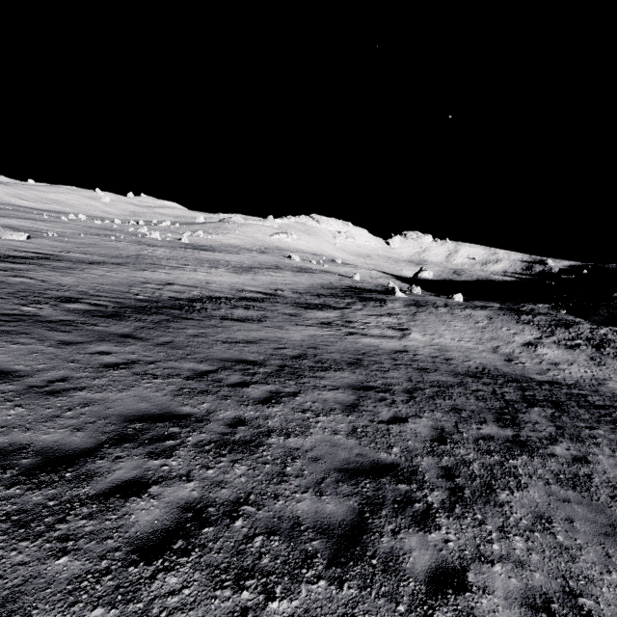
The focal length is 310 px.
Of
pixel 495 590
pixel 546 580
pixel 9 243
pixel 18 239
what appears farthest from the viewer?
pixel 18 239

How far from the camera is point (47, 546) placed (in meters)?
3.18

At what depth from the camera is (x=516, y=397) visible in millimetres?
11047

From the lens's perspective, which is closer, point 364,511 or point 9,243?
point 364,511

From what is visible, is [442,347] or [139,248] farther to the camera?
[139,248]

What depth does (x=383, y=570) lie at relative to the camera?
3.54 meters

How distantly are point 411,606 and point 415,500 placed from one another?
68.5 inches

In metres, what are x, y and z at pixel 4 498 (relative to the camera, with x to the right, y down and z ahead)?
(-3.59, 2.24, 3.64)

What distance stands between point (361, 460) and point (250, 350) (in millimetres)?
6654

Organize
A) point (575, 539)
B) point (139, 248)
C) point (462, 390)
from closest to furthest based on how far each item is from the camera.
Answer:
1. point (575, 539)
2. point (462, 390)
3. point (139, 248)

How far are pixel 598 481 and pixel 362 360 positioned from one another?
7529 millimetres

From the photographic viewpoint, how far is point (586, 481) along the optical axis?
621 cm

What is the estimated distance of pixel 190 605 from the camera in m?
2.86

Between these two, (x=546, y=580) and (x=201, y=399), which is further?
(x=201, y=399)

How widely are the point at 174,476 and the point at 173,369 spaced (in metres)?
4.39

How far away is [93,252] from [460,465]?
3879 cm

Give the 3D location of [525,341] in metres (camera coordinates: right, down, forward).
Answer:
(14.44, 2.21, 20.48)

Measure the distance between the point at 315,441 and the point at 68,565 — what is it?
392 cm

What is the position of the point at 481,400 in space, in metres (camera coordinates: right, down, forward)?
(5.65, 3.01, 10.08)

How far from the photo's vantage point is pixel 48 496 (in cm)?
377

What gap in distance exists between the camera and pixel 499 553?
13.3 ft

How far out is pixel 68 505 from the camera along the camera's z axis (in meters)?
3.69

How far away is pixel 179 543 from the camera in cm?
346
